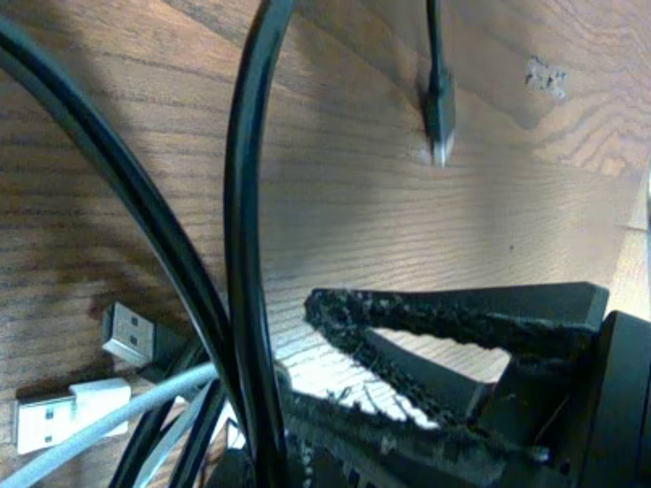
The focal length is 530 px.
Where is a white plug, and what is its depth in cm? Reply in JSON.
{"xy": [55, 417], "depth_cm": 12.5}
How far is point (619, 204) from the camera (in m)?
0.66
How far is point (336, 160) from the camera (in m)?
0.18
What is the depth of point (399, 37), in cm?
19.5
